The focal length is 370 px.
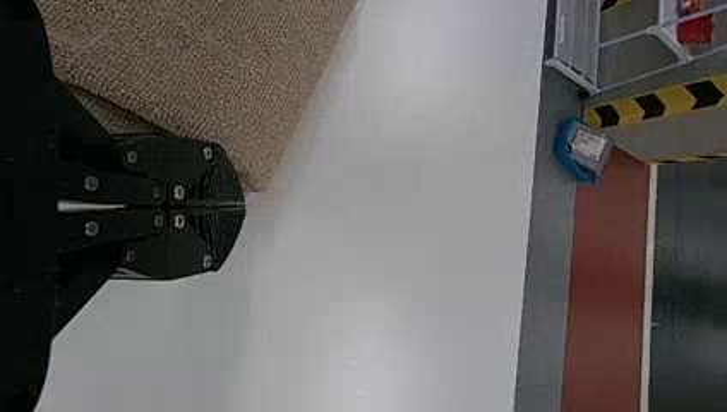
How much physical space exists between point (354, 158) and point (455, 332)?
0.175 m

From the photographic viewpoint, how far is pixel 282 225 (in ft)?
0.802

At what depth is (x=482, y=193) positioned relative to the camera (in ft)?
1.147

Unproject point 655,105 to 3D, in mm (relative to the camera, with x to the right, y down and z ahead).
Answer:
(1362, -469, 1751)

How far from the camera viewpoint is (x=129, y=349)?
19.6 centimetres

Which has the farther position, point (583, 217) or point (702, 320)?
point (702, 320)

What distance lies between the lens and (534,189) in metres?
1.787

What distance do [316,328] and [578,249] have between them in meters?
2.081

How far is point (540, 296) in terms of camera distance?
1778mm

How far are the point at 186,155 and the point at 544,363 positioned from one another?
6.586 feet

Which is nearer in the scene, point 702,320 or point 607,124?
point 607,124

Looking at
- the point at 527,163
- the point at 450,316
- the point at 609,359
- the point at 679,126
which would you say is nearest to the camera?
the point at 450,316

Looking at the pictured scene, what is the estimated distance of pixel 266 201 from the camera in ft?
0.786

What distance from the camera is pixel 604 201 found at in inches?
84.75

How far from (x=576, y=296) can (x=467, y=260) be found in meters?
1.950

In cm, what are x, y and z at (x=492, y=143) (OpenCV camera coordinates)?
(12.0, -5.9, 36.1)

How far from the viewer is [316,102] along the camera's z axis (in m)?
0.262

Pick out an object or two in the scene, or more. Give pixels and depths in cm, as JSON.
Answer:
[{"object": "towel", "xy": [223, 59], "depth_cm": 19.7}]
